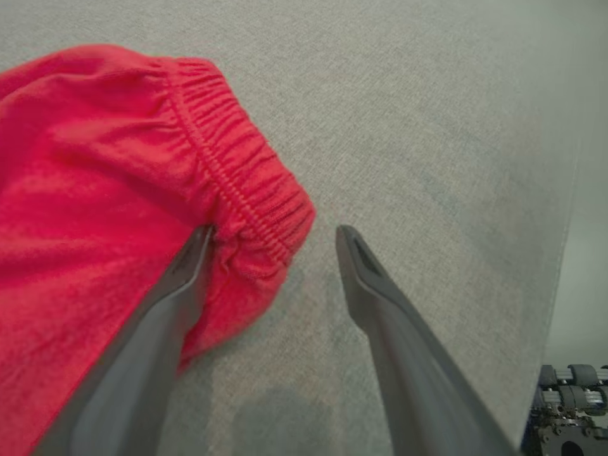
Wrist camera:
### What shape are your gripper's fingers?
Long with narrow, rounded tips

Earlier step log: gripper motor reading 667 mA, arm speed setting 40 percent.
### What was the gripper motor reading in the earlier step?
The gripper motor reading was 667 mA.

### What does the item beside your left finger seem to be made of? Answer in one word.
Fabric

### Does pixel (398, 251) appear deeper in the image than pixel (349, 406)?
Yes.

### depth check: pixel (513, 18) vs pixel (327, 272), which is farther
Pixel (513, 18).

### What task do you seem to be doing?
I seem to be handling a piece of clothing, perhaps to fold it or pick it up.

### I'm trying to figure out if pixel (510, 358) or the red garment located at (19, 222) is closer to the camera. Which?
The red garment located at (19, 222).

